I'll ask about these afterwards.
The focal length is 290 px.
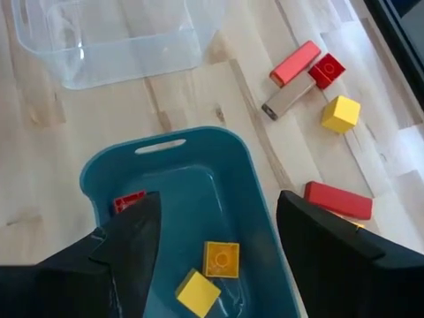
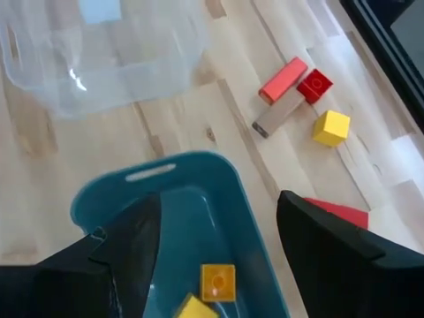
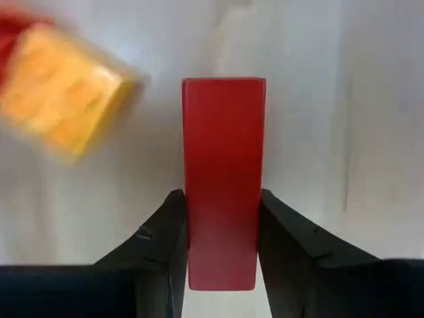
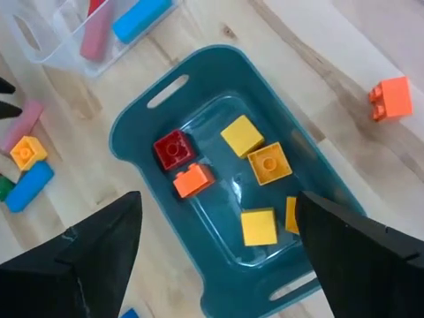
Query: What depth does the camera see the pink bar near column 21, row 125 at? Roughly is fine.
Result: ~368 mm
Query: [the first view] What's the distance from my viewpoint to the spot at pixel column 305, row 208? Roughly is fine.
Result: ~91 mm
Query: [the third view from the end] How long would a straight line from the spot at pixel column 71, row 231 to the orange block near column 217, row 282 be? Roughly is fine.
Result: ~158 mm
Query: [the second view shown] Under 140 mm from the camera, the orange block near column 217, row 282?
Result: no
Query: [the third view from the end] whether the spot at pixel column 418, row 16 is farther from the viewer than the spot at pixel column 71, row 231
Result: yes
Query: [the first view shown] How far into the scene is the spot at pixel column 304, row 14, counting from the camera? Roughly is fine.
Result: ~413 mm
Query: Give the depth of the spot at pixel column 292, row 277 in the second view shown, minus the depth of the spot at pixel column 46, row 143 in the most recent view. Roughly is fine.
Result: -59 mm
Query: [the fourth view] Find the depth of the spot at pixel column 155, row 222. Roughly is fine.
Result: ~327 mm
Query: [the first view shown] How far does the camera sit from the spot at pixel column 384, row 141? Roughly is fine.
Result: ~380 mm
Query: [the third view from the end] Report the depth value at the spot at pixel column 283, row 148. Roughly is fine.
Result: ~362 mm
